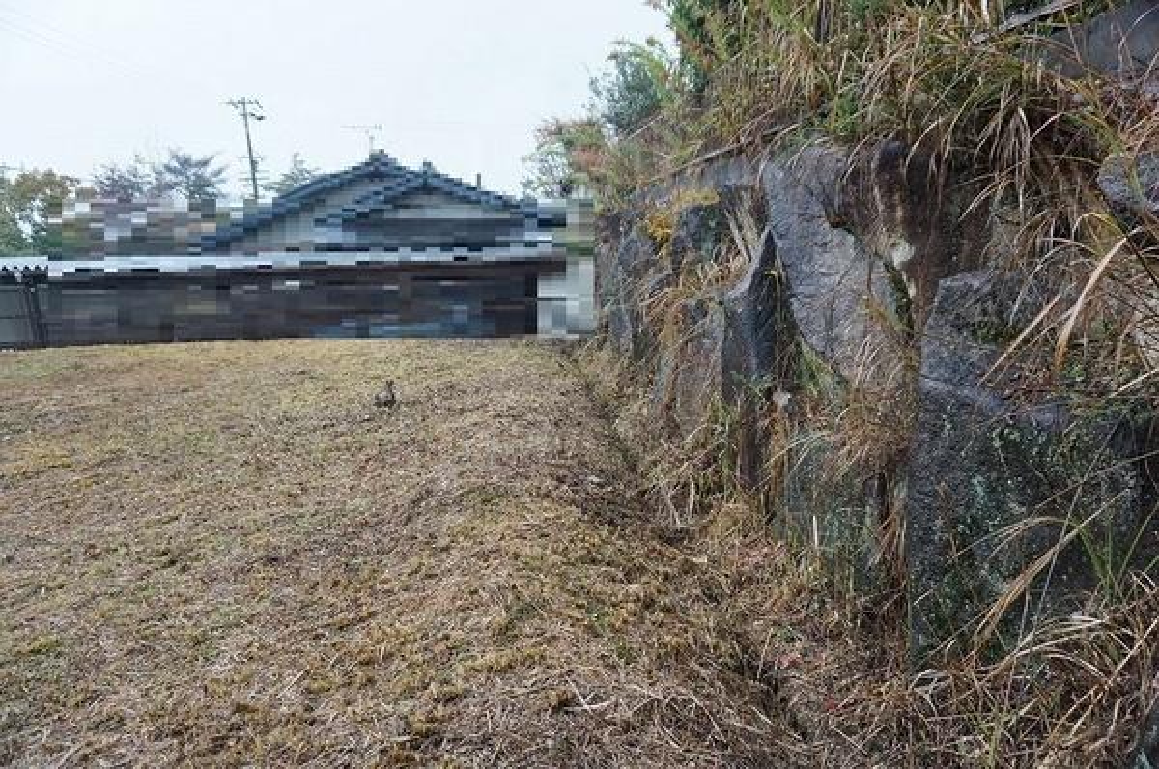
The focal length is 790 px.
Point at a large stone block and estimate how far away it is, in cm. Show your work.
Location: (1007, 474)
Edge pixels: (988, 273), (1018, 617)
Apparent size = √((1018 - 988)² + (617 - 273)²) = 345 px
Physical size ≈ 110.0 cm
Depth = focal length · physical size / apparent size = 790 · 110.0 / 345 = 251.9 cm
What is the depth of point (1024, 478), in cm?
244.8
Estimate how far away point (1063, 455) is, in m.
2.360
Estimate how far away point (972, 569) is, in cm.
256.9
